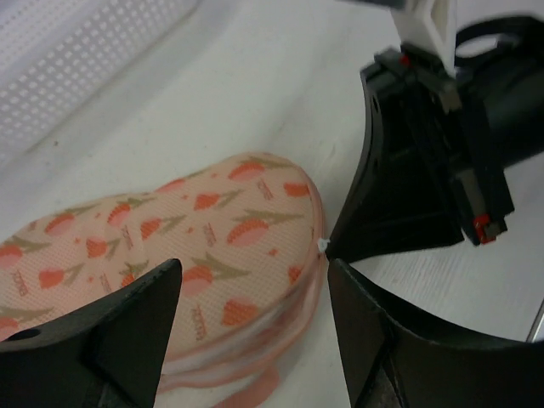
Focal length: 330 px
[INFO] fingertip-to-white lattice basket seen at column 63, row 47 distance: 28 cm
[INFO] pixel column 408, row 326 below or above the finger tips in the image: below
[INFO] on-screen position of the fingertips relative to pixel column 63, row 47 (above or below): below
